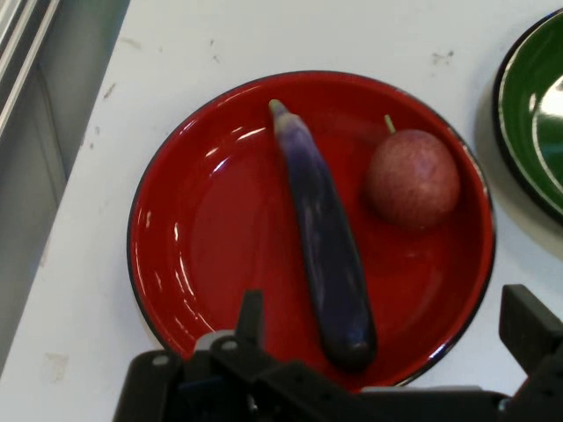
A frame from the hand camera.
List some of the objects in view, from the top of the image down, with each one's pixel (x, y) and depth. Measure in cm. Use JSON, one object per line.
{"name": "green plate", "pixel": [528, 110], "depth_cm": 39.6}
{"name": "pink round fruit", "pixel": [413, 182], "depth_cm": 33.2}
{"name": "red plate", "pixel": [212, 221], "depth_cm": 39.9}
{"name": "purple eggplant", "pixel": [335, 273], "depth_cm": 33.1}

